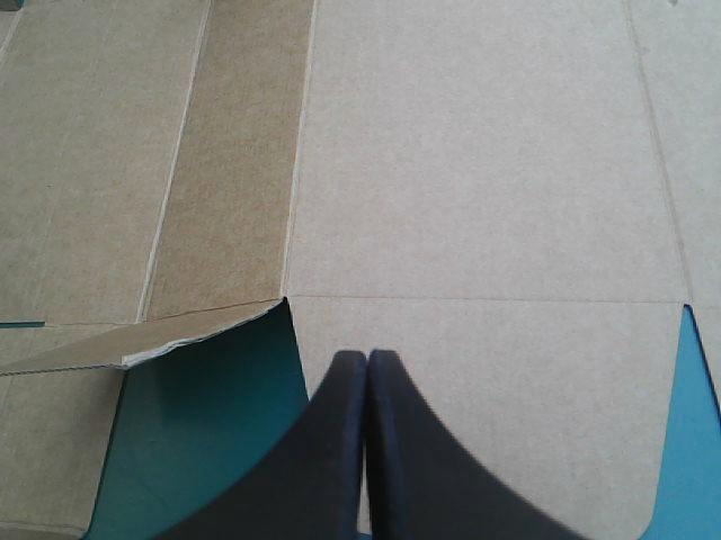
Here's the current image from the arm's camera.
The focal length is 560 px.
The point at x=24, y=314 appears at a camera distance of 28 centimetres.
Measured point to point, the point at x=201, y=27 and the point at x=124, y=411 are 24 centimetres apart.
The point at x=50, y=502 sits 24 centimetres from the camera.
The Euclidean distance from the point at x=437, y=32 to the point at x=50, y=502 measures 31 centimetres.
The distance from the camera to the point at x=386, y=473 comes out to 8 centimetres.
The distance of the point at x=24, y=314 from the point at x=386, y=473 is about 27 centimetres.
In the comparison between the point at x=76, y=225 and the point at x=124, y=411, the closer to the camera is the point at x=124, y=411.
